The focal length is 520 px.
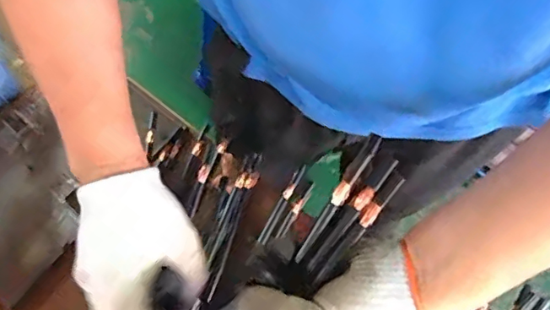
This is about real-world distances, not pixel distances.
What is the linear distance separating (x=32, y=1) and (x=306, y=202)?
1.210ft

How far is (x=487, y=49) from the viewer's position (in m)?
0.34

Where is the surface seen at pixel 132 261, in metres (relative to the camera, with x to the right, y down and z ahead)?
(-0.104, 0.077, 0.367)

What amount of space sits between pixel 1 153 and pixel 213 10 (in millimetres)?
355

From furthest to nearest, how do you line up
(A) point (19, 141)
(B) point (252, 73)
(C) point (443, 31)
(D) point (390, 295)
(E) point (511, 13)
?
(A) point (19, 141)
(B) point (252, 73)
(D) point (390, 295)
(C) point (443, 31)
(E) point (511, 13)

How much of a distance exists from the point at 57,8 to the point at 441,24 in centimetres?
24.8

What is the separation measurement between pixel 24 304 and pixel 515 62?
53.2cm

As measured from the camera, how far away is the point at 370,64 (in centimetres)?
40.3

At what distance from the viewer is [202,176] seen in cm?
56.5

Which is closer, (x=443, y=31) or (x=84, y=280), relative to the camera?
(x=443, y=31)

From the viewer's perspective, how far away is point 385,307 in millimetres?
372

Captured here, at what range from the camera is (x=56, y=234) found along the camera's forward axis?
1.937 feet

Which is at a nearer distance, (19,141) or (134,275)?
(134,275)

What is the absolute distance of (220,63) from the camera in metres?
0.59

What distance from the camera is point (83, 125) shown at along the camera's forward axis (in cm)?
36.9

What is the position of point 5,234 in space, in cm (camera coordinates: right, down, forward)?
(-32.5, 9.5, 58.9)

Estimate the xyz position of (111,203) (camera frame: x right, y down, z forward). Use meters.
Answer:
(-0.123, 0.037, 0.379)

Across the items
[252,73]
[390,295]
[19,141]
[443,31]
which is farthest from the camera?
[19,141]

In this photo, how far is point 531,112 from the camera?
532 mm

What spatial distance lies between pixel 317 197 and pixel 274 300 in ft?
0.77

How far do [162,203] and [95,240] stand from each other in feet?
0.19

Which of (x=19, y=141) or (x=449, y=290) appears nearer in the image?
(x=449, y=290)

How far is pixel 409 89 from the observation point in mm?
413
